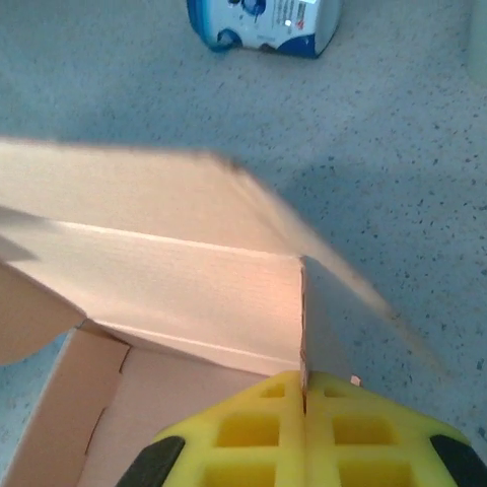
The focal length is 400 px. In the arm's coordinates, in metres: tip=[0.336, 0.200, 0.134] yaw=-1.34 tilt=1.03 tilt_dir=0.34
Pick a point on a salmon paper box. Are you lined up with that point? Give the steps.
Salmon paper box: at (161, 256)
Going straight down, the gripper lands at: (352, 446)
Gap right in the picture ≈ -0.037 m
Gap up in the picture ≈ 0.035 m
Picture right, in the arm's axes = (cos(yaw), sin(yaw)) = (cos(-1.34), sin(-1.34)) = (0.229, -0.973)
Picture up, in the arm's axes = (-sin(yaw), cos(yaw)) = (0.973, 0.229)
Move = gap right × picture right + gap up × picture up = -0.037 × (0.229, -0.973) + 0.035 × (0.973, 0.229) = (0.026, 0.044) m
Target = tip + move = (0.336, 0.200) + (0.026, 0.044) = (0.362, 0.244) m
Distance to move = √(0.026² + 0.044²) = 0.051 m
Lined up (within 0.02 m)? 0.051 ≥ 0.02, so no
